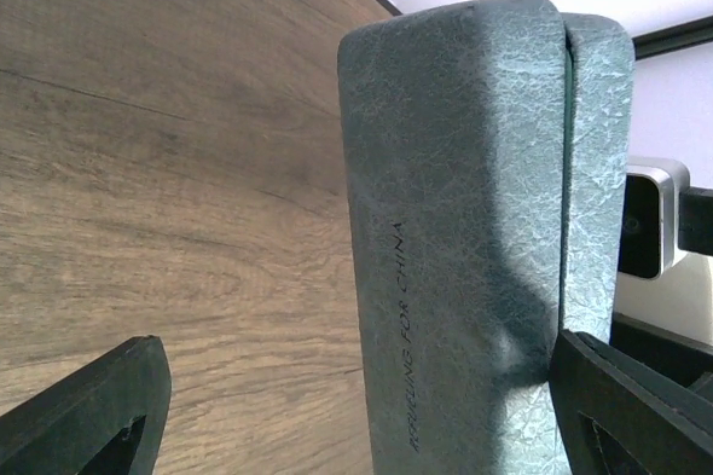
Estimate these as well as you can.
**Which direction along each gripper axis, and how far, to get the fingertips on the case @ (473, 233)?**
0.021 m to the right, 0.026 m up, 0.006 m forward

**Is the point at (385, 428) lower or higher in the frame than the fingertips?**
lower

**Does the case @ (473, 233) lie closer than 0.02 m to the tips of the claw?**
no

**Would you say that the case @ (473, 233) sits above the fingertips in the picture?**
yes

